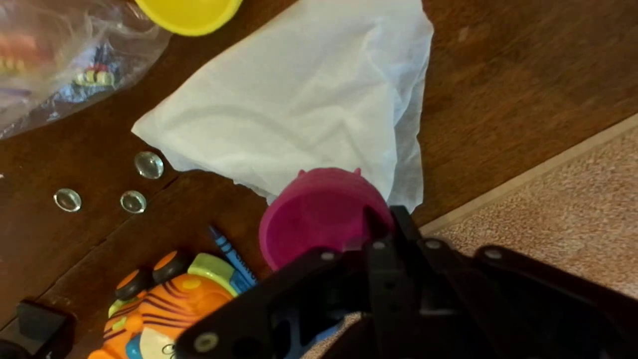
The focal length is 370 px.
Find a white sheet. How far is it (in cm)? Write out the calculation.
Pixel: (299, 109)
Opposite edges: (175, 91), (421, 106)
Size in pixels = sqrt((421 - 175)^2 + (106 - 91)^2) = 246 px
Actual size ≈ 15.1 cm
Distance from the camera = focal length * actual size / size in pixels = 370 * 15.1 / 246 = 22.7 cm
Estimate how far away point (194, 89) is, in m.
0.224
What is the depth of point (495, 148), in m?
0.225
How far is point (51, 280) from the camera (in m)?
0.332
